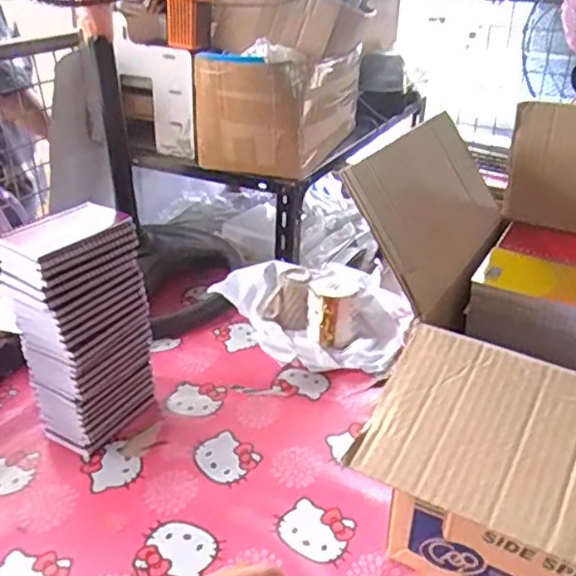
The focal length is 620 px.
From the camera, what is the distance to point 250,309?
1.062 m

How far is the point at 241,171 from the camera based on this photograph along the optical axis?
1.197 meters

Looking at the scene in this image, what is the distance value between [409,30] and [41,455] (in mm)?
1474

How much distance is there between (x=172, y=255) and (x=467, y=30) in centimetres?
110.7

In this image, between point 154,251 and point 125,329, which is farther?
point 154,251

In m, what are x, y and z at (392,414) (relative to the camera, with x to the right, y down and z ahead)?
(0.078, 0.095, 0.462)

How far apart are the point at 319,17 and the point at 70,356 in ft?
2.612

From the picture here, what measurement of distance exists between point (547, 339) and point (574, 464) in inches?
7.14

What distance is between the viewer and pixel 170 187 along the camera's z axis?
1562mm

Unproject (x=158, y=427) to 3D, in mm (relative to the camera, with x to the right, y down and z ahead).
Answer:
(-175, 187, 829)

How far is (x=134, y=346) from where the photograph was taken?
0.811 m

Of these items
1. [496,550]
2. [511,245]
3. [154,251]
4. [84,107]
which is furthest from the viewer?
[84,107]

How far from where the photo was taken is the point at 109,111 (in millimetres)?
1087

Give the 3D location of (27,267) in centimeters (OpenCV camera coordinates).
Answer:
(-30.4, -2.4, 72.0)

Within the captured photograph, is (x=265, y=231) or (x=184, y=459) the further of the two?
(x=265, y=231)

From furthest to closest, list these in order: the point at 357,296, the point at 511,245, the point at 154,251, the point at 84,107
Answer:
the point at 84,107, the point at 154,251, the point at 357,296, the point at 511,245

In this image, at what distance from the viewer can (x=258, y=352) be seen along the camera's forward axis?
97.6 centimetres

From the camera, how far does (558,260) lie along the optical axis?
62.4 cm

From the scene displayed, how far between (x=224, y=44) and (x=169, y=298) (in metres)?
0.508

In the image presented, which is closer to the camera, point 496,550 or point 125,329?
point 496,550

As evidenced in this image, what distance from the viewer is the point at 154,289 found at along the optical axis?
3.620 feet

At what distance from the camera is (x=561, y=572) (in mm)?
544

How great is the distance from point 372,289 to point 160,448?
467mm
